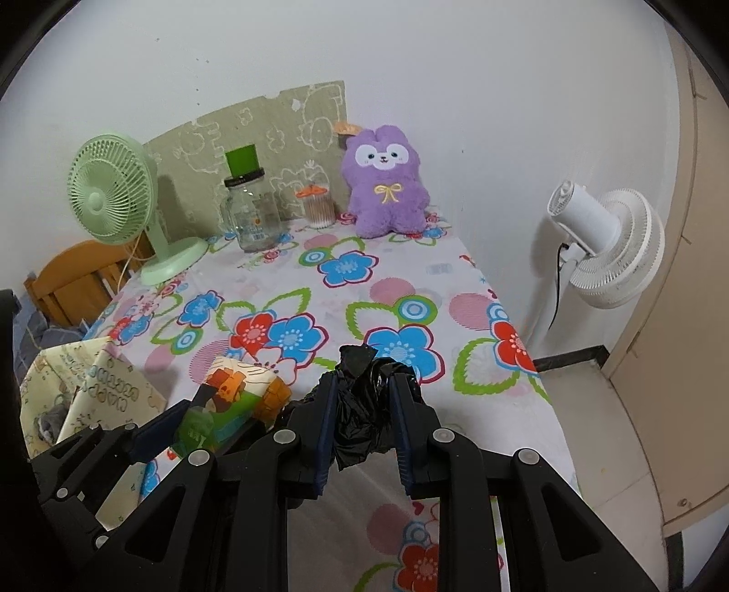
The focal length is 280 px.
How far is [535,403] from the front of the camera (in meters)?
0.190

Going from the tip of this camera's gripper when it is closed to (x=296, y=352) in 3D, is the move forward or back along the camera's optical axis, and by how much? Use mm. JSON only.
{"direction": "forward", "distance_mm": 137}

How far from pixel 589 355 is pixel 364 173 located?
3.985 ft

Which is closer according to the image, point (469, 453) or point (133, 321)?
point (469, 453)

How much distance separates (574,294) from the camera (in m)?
0.724

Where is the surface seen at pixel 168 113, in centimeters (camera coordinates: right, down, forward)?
(-41.2, -42.3, 37.3)

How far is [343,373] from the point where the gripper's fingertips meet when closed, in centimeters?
1.2

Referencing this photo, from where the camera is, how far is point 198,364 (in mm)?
264

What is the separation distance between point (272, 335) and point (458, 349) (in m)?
0.188

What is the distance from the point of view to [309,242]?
0.455 meters

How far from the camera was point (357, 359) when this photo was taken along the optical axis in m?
0.132

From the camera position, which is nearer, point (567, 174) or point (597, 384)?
point (567, 174)

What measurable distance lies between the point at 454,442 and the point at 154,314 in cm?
45.5

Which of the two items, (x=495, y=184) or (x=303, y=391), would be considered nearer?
(x=303, y=391)

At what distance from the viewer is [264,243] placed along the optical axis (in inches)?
17.59

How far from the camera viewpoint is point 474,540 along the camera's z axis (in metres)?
0.039

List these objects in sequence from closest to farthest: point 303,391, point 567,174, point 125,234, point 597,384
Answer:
point 303,391
point 125,234
point 567,174
point 597,384

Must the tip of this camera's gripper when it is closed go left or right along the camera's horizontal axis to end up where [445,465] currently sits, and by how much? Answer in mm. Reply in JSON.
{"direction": "right", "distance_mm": 22}

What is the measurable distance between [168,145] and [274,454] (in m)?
0.669

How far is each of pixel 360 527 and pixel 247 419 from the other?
0.333ft

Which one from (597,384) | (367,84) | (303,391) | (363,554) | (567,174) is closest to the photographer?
(363,554)

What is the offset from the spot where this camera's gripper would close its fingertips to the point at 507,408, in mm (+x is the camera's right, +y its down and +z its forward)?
(114, 40, 63)

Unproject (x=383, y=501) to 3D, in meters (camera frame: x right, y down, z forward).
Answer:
(0.014, 0.124, 0.153)

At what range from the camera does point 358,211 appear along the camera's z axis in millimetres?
432

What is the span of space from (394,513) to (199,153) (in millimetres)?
664

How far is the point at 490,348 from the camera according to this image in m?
0.242

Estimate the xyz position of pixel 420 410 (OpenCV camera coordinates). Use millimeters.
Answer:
(20, 34, 92)
